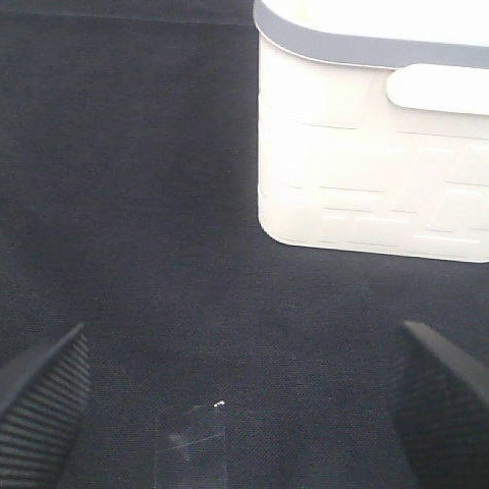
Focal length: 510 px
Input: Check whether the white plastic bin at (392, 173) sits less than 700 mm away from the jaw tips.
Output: yes
